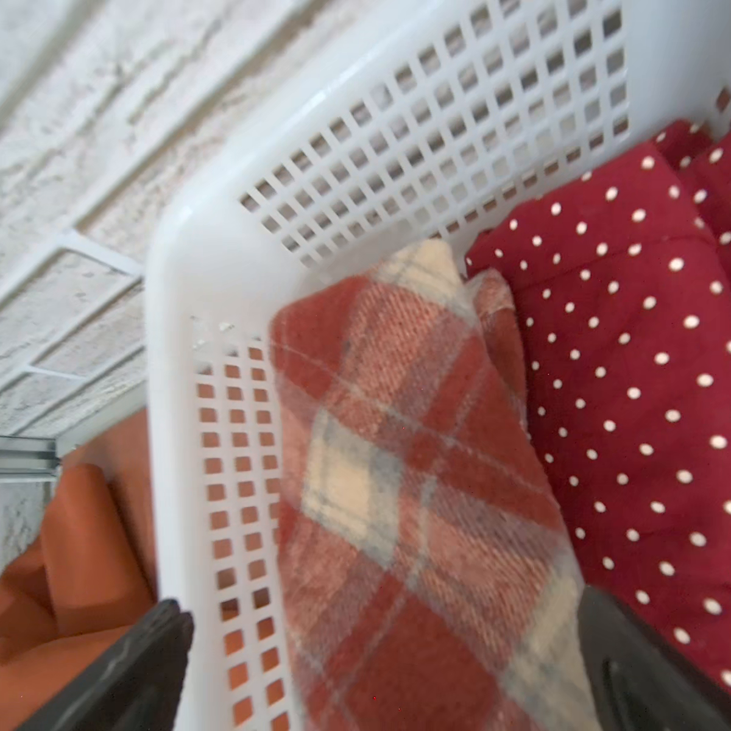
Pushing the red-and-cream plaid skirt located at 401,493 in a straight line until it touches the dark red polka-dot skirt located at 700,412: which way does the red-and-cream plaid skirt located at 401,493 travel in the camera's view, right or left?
Right
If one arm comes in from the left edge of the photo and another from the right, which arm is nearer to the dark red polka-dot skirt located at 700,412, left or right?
Right
